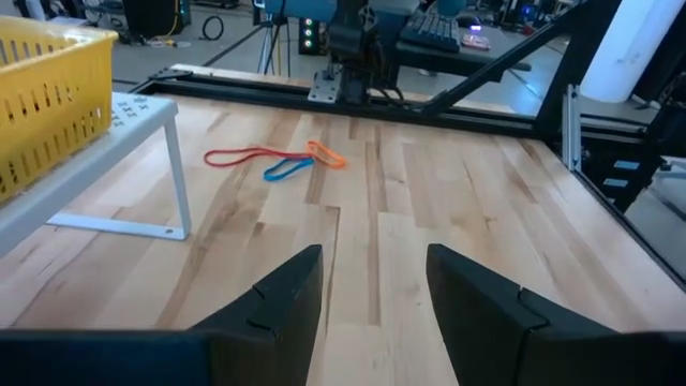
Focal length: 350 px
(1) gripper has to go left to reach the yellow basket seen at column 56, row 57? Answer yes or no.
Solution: Yes
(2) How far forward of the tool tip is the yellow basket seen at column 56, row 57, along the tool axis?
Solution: Roughly 7.7 cm ahead of the tips.
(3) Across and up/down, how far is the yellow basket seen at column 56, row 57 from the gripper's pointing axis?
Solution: You'd move 14.7 cm to the left and 6.2 cm up.
